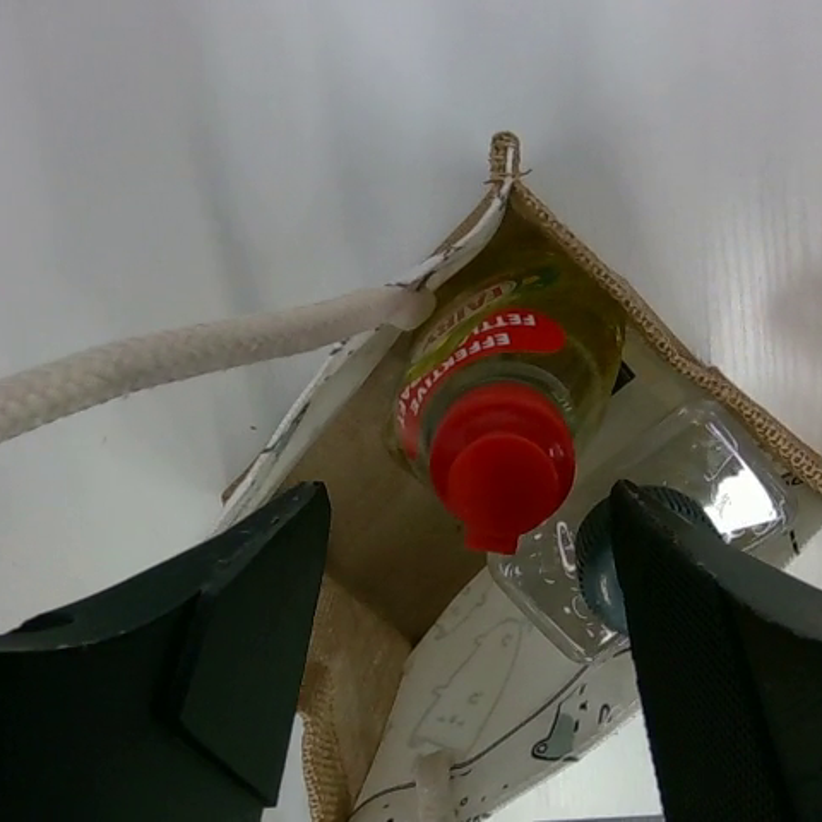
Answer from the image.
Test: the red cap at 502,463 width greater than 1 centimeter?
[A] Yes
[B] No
[A]
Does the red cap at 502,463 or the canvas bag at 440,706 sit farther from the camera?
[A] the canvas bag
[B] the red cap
[A]
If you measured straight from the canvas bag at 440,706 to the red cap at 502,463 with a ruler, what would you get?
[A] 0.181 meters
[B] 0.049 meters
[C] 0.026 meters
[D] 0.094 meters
[A]
